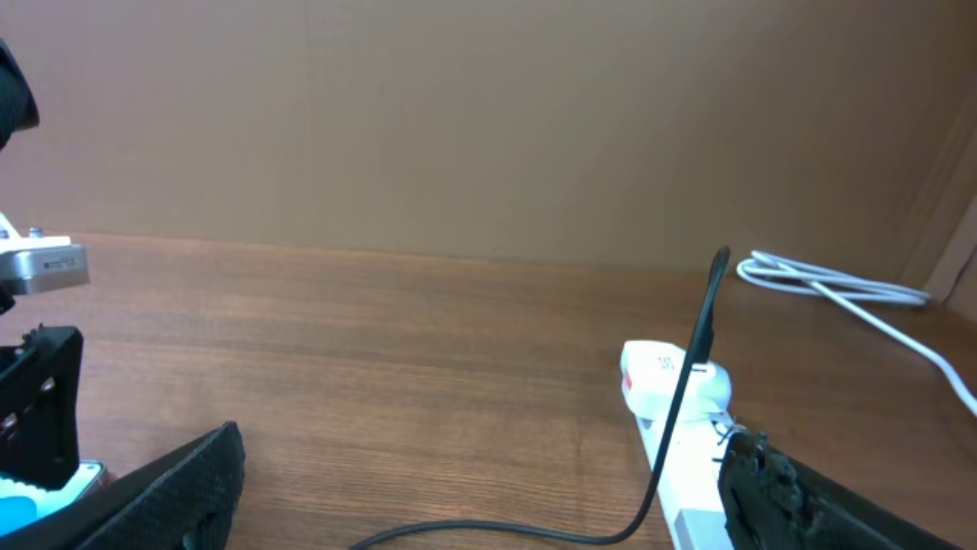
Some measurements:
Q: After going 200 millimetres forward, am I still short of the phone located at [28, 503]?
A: No
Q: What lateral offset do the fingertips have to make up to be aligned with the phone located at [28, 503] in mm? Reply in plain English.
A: For the phone located at [28, 503]: 257 millimetres left.
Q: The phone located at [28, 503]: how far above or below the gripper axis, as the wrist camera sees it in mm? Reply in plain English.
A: The phone located at [28, 503] is 161 millimetres down.
